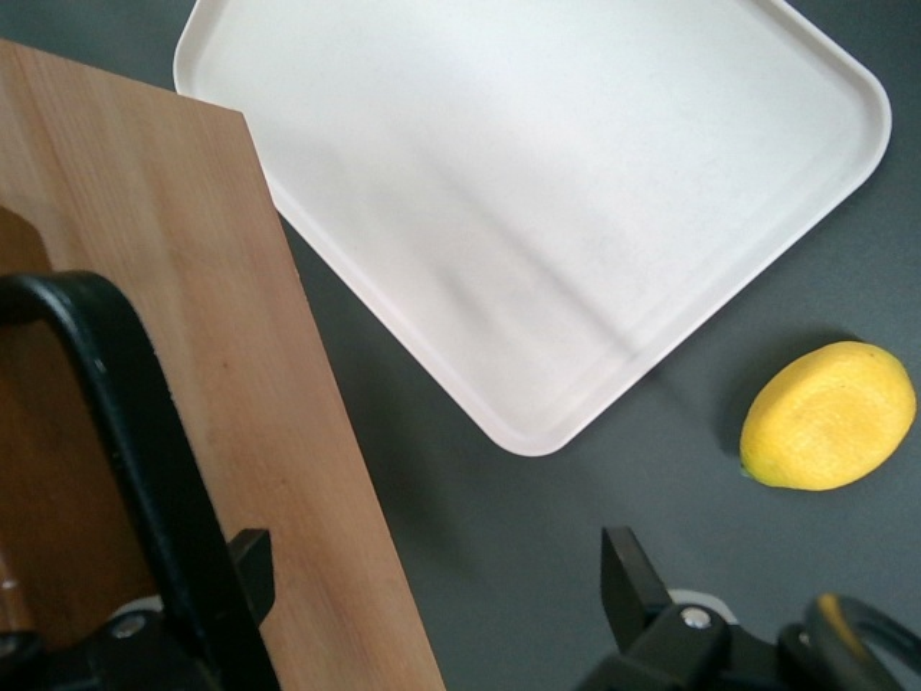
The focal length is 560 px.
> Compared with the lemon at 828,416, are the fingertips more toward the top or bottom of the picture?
Bottom
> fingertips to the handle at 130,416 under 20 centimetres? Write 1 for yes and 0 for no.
1
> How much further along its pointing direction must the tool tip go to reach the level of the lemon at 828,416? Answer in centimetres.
~10.2 centimetres
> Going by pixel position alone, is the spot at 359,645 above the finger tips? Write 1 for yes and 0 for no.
0
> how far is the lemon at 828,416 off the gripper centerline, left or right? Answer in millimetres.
Right 176 millimetres
